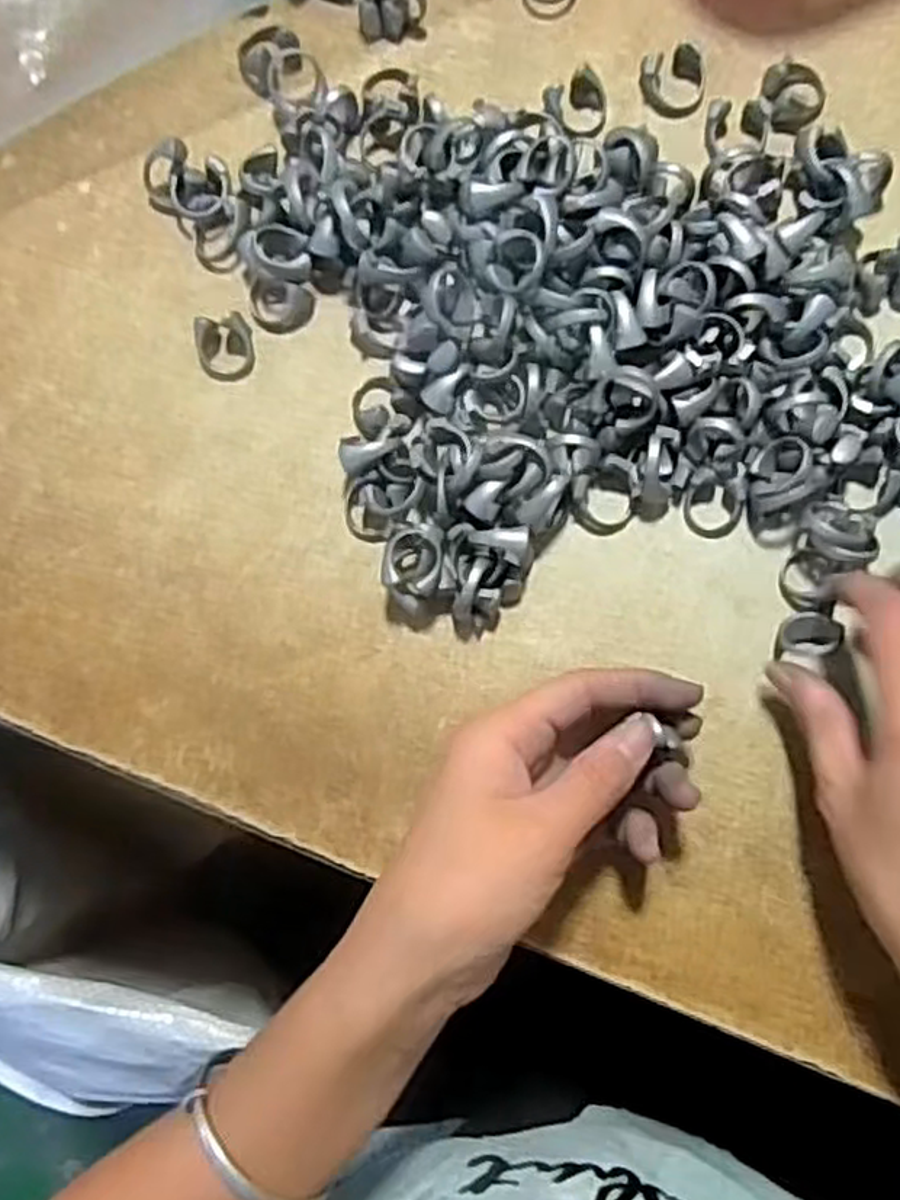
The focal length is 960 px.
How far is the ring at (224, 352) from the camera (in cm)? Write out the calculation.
Edges: (231, 312), (231, 383)
True size ≈ 2.8 cm
Apparent size = 383 − 312 = 71 px
Distance = focal length × true size ÷ apparent size = 960 × 2.8 ÷ 71 = 37.9 cm
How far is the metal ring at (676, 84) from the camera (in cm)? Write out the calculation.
Edges: (678, 45), (678, 120)
True size ≈ 3.0 cm
Apparent size = 120 − 45 = 75 px
Distance = focal length × true size ÷ apparent size = 960 × 3.0 ÷ 75 = 38.4 cm
